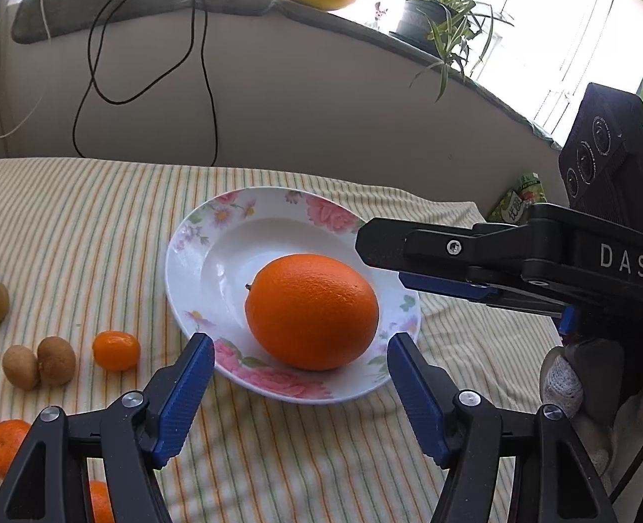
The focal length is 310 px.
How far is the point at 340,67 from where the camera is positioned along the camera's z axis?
16.41 inches

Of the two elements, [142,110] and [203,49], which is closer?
[203,49]

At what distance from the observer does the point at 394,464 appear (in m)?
0.158

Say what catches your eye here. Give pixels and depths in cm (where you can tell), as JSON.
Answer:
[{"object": "white flowered plate", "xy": [200, 250], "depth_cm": 19.6}, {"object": "large orange", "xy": [312, 313], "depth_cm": 14.7}, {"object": "kumquat", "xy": [116, 350], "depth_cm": 13.4}, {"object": "potted plant", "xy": [437, 20]}]

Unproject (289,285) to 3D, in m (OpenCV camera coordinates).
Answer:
(-0.016, 0.012, 0.151)

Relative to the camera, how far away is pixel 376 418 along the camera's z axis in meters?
0.176

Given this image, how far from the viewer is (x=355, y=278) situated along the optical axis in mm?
166

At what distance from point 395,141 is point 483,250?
0.531 meters

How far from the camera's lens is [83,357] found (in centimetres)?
13.5

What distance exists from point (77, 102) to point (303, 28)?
36.9 cm

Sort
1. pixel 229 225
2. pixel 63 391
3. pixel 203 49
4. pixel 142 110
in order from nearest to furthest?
pixel 63 391 → pixel 229 225 → pixel 203 49 → pixel 142 110

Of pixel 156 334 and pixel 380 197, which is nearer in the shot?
pixel 156 334

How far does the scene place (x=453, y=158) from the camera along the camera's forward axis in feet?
2.018

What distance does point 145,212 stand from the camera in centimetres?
22.6

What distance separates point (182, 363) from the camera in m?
0.089

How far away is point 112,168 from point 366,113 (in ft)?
1.359

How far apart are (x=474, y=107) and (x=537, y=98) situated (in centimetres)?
152.2

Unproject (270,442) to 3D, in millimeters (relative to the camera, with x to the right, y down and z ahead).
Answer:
(-27, 99, 146)
